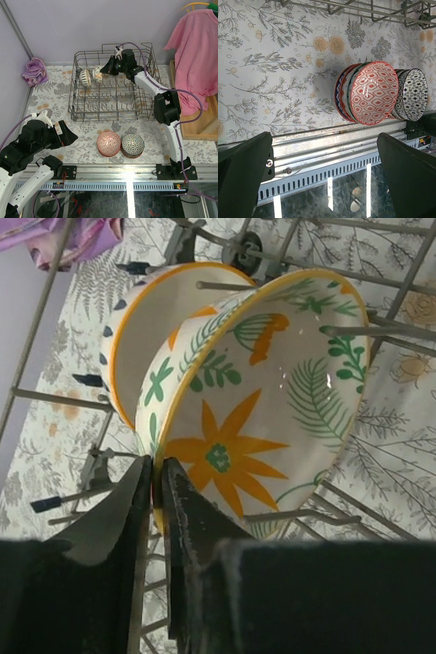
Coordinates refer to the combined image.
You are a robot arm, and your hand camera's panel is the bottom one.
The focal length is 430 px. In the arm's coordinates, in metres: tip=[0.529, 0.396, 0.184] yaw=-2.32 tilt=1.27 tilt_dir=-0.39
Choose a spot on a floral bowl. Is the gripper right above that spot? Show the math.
Floral bowl: at (266, 413)
Spot straight below the gripper: (295, 473)
Offset right in the image ≈ -0.003 m
Offset up in the image ≈ 0.028 m
Image right, in the arm's axes = (cos(yaw), sin(yaw)) = (cos(-2.32), sin(-2.32)) = (-0.681, -0.732)
Image up, in the arm's axes = (-sin(yaw), cos(yaw)) = (0.732, -0.681)
Move = offset right * image right + offset up * image up = -0.003 * (-0.681, -0.732) + 0.028 * (0.732, -0.681) = (0.023, -0.017) m
Goal = tip + move = (0.529, 0.396) + (0.023, -0.017) = (0.552, 0.379) m
Distance to move = sqrt(0.023^2 + (-0.017)^2) = 0.029 m
Lined up (within 0.02 m)? 0.029 >= 0.02, so no
